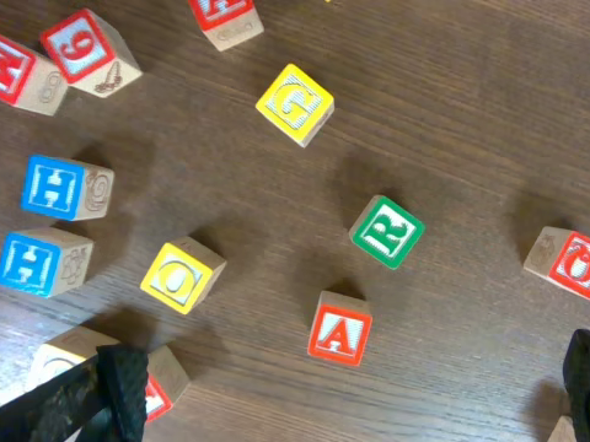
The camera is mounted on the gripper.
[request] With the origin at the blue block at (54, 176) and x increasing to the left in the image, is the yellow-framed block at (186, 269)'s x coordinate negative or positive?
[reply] negative
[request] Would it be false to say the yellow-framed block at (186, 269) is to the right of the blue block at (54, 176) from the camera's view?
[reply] no
